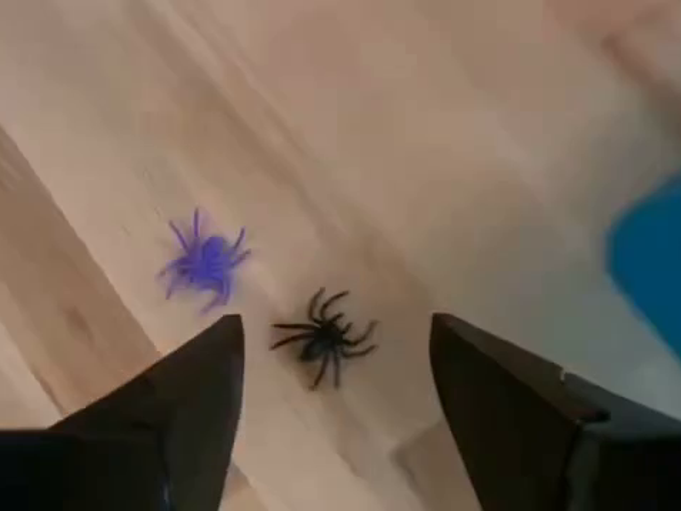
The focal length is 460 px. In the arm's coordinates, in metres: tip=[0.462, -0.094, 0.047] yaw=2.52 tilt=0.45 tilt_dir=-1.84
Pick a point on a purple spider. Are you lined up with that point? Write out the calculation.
Purple spider: pixel (204, 261)
Spot straight below the gripper: (354, 319)
Offset right in the picture ≈ -0.050 m
Offset up in the picture ≈ 0.018 m
Picture right, in the arm's axes = (cos(yaw), sin(yaw)) = (cos(2.52), sin(2.52)) = (-0.813, 0.582)
Picture up, in the arm's axes = (-sin(yaw), cos(yaw)) = (-0.582, -0.813)
Move = offset right × picture right + offset up × picture up = -0.050 × (-0.813, 0.582) + 0.018 × (-0.582, -0.813) = (0.030, -0.044) m
New position = tip + move = (0.462, -0.094) + (0.030, -0.044) = (0.492, -0.138) m
Length of the move = √(0.030² + (-0.044)²) = 0.053 m
Lined up (within 0.02 m)? 0.053 ≥ 0.02, so no
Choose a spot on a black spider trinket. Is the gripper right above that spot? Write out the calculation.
Black spider trinket: pixel (324, 337)
Spot straight below the gripper: (354, 319)
Offset right in the picture ≈ -0.010 m
Offset up in the picture ≈ -0.007 m
Picture right, in the arm's axes = (cos(yaw), sin(yaw)) = (cos(2.52), sin(2.52)) = (-0.813, 0.582)
Picture up, in the arm's axes = (-sin(yaw), cos(yaw)) = (-0.582, -0.813)
Move = offset right × picture right + offset up × picture up = -0.010 × (-0.813, 0.582) + (-0.007) × (-0.582, -0.813) = (0.012, 0.000) m
New position = tip + move = (0.462, -0.094) + (0.012, 0.000) = (0.474, -0.094) m
Length of the move = √(0.012² + 0.000²) = 0.012 m
Lined up (within 0.02 m)? 0.012 < 0.02, so yes
